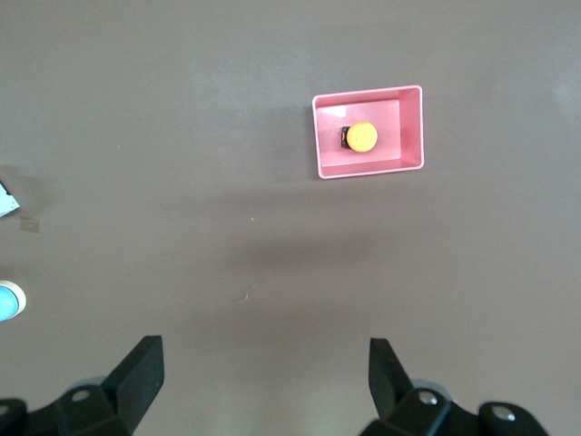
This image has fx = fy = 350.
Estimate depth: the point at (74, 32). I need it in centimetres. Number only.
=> 49.0
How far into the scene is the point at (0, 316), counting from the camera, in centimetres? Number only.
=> 53.9
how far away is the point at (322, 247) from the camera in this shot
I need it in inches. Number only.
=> 22.4
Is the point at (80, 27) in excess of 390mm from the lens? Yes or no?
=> yes
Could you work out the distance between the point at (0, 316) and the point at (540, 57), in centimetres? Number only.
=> 90.8
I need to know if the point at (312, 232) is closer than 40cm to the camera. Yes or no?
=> no
